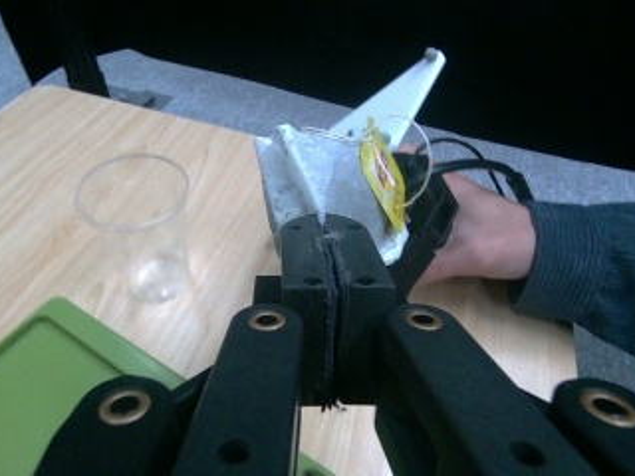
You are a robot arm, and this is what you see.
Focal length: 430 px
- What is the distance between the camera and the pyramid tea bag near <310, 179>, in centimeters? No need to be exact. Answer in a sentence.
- From the viewpoint of this photo, the pyramid tea bag near <310, 179> is 13 cm away.
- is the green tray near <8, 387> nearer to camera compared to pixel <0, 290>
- yes
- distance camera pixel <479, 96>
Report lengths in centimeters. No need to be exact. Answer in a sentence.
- From the lens, pixel <479, 96> is about 106 cm away.
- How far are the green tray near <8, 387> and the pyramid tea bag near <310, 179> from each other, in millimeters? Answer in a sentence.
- As the crow flies, the green tray near <8, 387> to the pyramid tea bag near <310, 179> is 134 mm.
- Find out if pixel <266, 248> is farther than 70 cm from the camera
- no
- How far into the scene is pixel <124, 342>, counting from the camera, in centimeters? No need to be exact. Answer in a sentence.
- From the viewpoint of this photo, pixel <124, 342> is 16 cm away.
